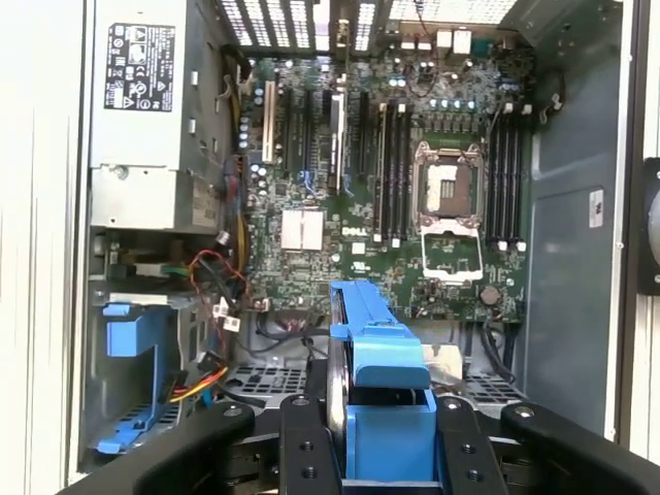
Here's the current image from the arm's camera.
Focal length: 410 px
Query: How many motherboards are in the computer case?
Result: There is one motherboard in the case.
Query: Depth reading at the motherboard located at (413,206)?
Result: About 0.442 m from the camera.
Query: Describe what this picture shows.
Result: A black gripper holds a blue plastic and metal part over an open Dell computer case with a green motherboard, a silver power supply and assorted cables inside.
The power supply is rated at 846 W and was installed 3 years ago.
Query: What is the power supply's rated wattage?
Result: The power supply is rated at 846 W.
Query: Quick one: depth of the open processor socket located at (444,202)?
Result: Approximately 0.442 m.
